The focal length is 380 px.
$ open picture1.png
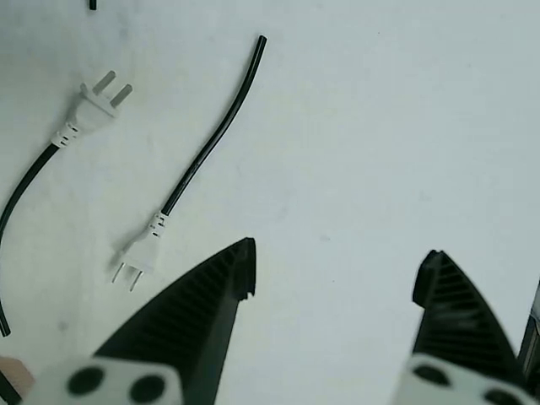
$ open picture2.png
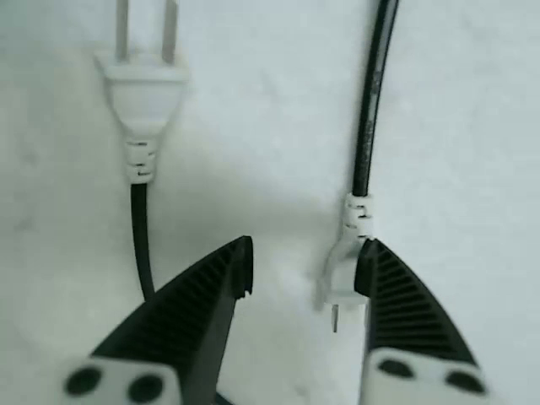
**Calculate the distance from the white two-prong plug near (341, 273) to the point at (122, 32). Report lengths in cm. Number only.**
10.7

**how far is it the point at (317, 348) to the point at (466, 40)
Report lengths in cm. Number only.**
12.7

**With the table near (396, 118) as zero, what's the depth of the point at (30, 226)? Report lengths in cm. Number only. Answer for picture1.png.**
-5.9

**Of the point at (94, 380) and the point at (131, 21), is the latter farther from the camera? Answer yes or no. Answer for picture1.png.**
Yes.

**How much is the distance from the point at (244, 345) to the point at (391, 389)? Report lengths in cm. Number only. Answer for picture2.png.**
10.3

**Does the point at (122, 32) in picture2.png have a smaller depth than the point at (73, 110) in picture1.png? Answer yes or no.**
Yes.

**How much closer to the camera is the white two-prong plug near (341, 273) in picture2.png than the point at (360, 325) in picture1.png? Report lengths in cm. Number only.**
18.1

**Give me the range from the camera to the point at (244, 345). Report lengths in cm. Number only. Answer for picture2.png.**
16.5

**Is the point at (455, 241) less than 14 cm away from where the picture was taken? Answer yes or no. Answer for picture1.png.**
No.

